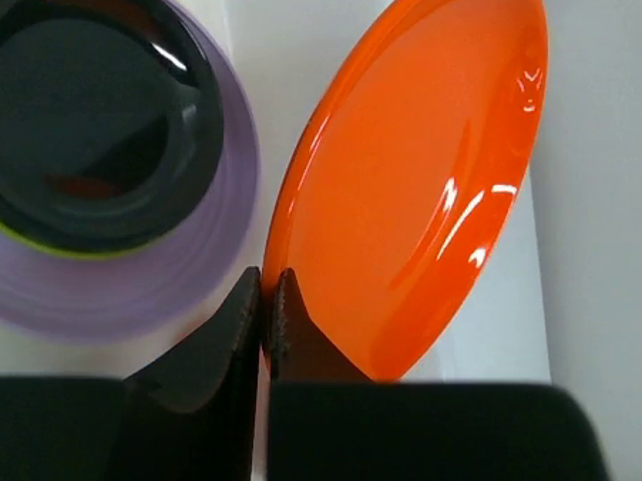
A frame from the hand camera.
<question>Where along the depth axis is the lavender plate near x=50, y=293, counting from the camera? Round it.</question>
<answer>Approximately 0.28 meters</answer>
<question>Tell me the distance from the viewpoint to the black plate near x=71, y=101. Round it.</question>
<answer>Approximately 0.28 meters</answer>
<question>If you stretched a string from the black plate near x=71, y=101 straight to the lavender plate near x=50, y=293, how long would it be? Round it.</question>
<answer>Approximately 0.10 meters</answer>
<question>how far away is the spot at pixel x=16, y=328 from the camera in this shot
Round it.</question>
<answer>Approximately 0.26 meters</answer>
